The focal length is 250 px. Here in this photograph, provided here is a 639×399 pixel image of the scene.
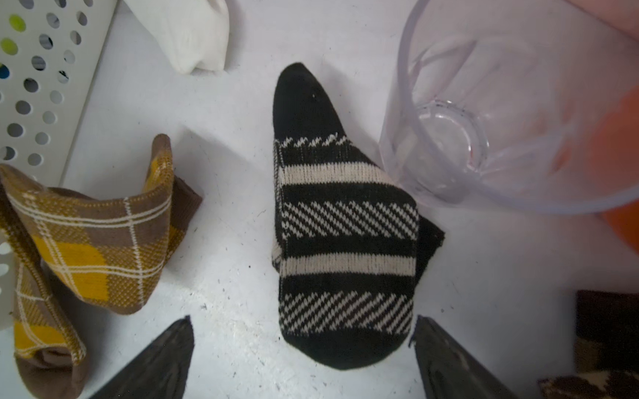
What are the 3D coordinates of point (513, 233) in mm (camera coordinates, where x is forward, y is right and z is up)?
(158, 116, -19)

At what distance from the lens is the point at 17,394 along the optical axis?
165 millimetres

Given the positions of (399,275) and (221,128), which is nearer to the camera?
(399,275)

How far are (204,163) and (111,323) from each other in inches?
4.86

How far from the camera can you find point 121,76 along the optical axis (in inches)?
7.33

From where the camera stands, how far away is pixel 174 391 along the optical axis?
0.264 ft

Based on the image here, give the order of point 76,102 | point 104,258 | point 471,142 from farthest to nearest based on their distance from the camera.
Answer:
point 76,102, point 471,142, point 104,258

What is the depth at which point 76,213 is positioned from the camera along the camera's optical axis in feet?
0.34

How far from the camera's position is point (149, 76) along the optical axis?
0.606 feet

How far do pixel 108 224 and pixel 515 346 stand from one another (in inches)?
8.87

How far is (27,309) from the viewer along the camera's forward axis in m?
0.14

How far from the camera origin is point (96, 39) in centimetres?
18.0

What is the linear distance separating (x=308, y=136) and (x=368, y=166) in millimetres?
37

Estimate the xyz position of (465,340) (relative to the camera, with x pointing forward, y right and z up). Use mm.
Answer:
(153, 84, -77)

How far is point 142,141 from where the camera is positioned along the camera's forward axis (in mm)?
179

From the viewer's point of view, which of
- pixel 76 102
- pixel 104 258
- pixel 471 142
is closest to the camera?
pixel 104 258

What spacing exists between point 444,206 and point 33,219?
0.22 m

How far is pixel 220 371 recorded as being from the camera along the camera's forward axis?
0.521ft

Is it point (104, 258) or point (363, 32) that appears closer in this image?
point (104, 258)

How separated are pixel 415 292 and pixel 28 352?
24.9 cm

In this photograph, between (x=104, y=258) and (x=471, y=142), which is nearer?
(x=104, y=258)

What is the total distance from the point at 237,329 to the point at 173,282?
0.05 m

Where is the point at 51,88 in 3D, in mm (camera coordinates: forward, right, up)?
(157, -188, 72)
